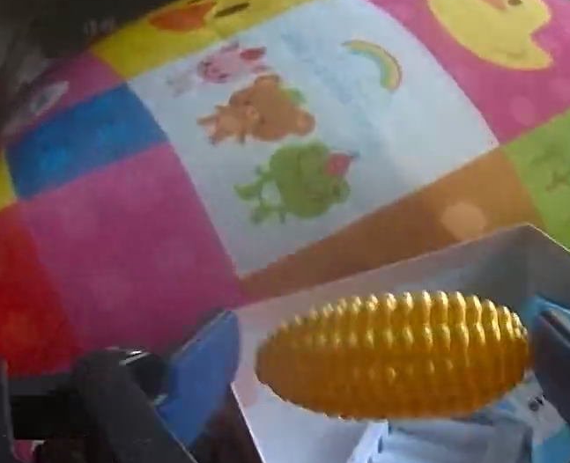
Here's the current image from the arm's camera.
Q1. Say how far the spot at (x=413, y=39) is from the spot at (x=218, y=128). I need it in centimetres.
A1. 17.1

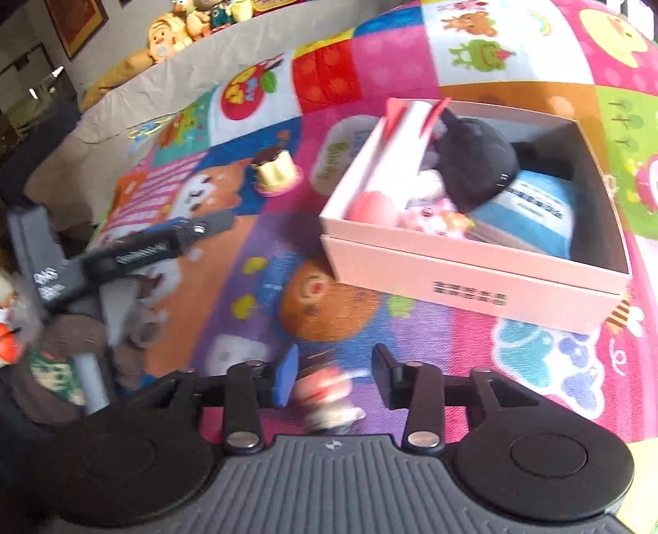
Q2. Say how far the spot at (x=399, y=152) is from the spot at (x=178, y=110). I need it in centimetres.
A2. 141.9

